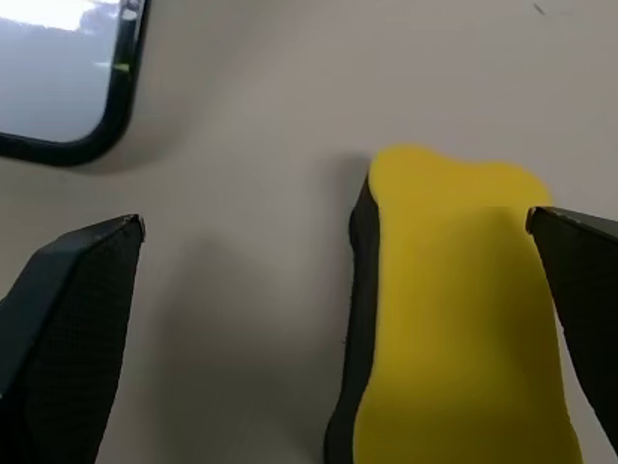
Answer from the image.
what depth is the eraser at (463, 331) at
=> ~10.3 centimetres.
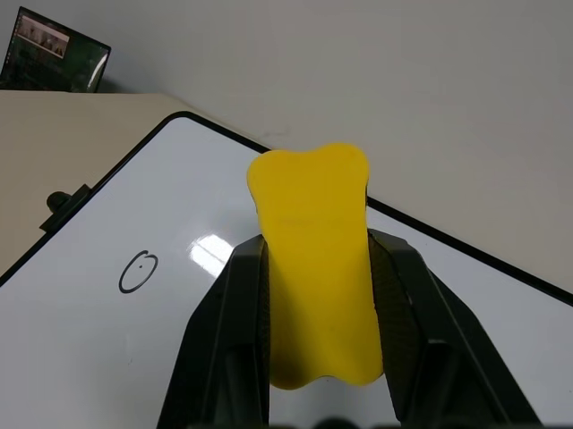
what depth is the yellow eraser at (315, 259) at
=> ~9.3 centimetres.
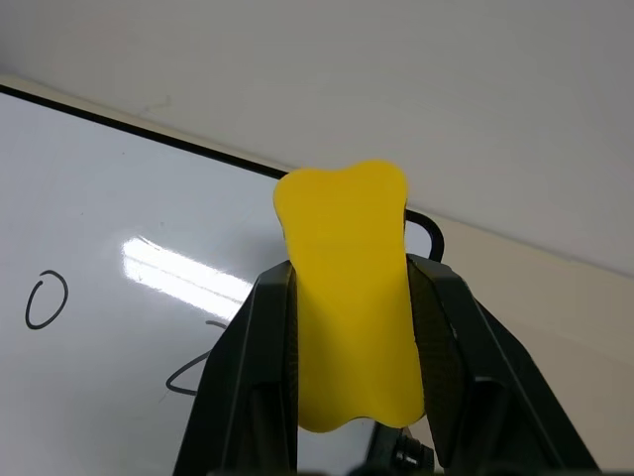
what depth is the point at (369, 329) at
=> ~9.2 centimetres.
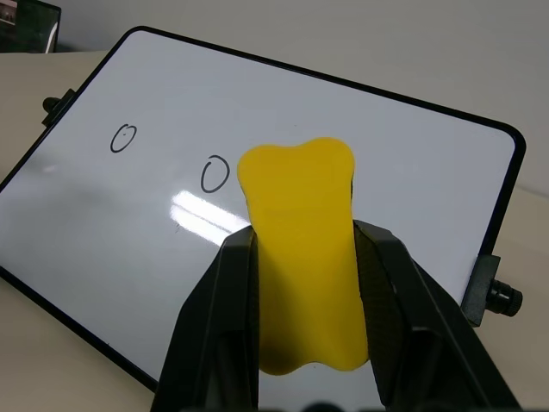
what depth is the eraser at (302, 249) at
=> ~9.2 centimetres.
